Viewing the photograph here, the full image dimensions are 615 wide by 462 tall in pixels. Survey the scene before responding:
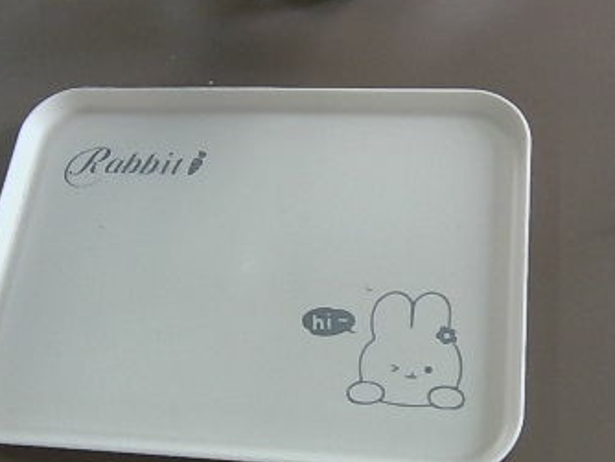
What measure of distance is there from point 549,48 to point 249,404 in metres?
0.27

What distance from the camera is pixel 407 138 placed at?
0.49 metres

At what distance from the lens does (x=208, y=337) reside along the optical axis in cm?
46.4

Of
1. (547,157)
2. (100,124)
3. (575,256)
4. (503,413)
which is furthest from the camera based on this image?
(100,124)

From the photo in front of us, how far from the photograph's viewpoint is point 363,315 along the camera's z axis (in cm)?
45.1

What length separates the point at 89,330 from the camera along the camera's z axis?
48.1 centimetres

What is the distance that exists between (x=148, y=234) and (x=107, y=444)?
124 mm

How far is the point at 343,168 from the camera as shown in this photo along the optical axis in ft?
1.62

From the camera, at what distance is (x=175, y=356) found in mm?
463

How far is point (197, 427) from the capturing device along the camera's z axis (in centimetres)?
44.2

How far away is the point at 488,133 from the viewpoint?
0.48 metres

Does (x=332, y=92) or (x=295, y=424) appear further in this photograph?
(x=332, y=92)

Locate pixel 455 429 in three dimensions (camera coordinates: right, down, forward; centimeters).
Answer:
(7.3, 9.9, 41.3)

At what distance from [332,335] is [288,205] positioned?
8.5 cm

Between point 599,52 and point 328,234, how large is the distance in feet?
0.63

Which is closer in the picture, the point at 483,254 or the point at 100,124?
the point at 483,254

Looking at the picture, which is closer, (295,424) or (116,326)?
(295,424)

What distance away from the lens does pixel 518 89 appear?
49.6 centimetres

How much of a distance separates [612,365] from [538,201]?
0.10 meters

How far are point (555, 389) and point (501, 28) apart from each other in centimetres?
22.7

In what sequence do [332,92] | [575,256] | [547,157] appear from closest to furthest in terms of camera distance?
[575,256]
[547,157]
[332,92]

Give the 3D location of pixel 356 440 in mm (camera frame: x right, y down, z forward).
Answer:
(24, 105, 421)

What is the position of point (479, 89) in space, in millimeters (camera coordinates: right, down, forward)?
(101, -83, 501)
